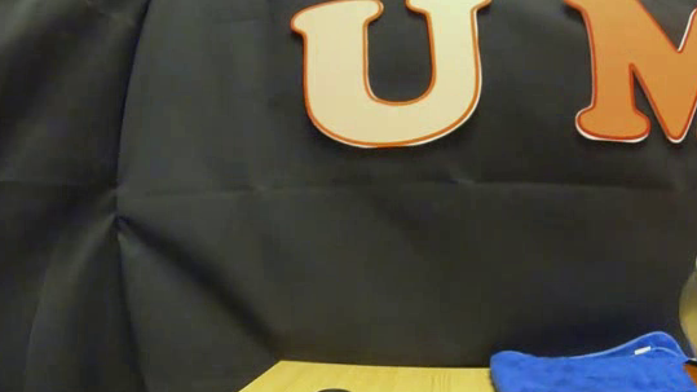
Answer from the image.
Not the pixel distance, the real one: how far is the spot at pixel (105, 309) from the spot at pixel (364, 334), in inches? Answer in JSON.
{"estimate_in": 17.2}

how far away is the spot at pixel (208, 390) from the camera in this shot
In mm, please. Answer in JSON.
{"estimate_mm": 641}

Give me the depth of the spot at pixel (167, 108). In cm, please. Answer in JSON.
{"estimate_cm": 68.4}

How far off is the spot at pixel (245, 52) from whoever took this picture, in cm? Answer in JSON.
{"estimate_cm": 70.4}

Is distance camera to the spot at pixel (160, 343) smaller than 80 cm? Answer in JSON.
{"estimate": true}

